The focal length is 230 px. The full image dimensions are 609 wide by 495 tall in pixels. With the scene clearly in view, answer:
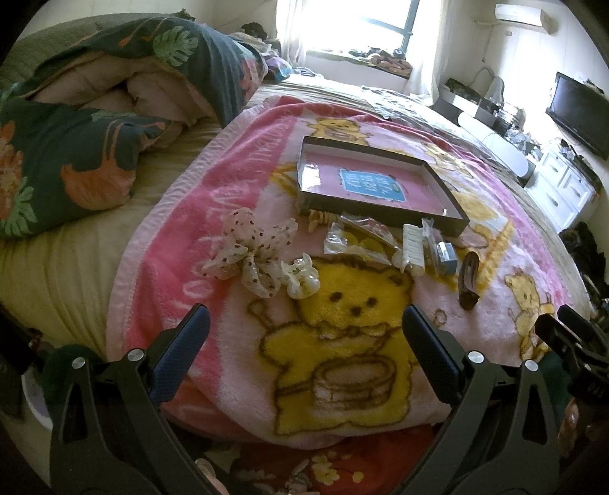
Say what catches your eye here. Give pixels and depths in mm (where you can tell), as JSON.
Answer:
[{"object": "shallow box", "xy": [377, 182], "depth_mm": 430}, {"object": "spotted bow", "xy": [249, 249], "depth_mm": 246}, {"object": "television", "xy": [578, 110]}, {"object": "bundled floral quilt", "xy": [95, 125]}, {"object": "pink bear blanket", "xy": [235, 182], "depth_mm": 377}]

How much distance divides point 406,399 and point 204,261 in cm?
27.4

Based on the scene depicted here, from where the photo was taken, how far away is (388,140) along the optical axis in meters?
0.636

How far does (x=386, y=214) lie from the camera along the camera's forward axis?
0.329 meters

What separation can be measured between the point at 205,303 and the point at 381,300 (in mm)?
190

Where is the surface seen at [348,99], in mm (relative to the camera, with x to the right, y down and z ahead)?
(226, -722, 1012)

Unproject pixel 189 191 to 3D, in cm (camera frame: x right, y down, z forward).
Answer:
(-18.3, -8.2, 33.9)

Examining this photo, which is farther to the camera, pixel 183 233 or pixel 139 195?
pixel 139 195

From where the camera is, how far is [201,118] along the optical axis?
57.7cm

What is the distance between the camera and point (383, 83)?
2.339 m

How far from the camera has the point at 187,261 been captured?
9.95 inches

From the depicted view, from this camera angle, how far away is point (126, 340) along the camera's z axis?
0.171 m

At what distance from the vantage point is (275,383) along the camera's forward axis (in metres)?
0.186

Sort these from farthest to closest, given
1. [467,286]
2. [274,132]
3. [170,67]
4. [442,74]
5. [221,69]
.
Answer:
[442,74]
[274,132]
[221,69]
[170,67]
[467,286]

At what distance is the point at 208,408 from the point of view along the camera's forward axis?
161mm

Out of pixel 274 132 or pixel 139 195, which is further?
pixel 274 132

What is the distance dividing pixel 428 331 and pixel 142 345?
239 millimetres

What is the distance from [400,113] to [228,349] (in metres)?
1.154
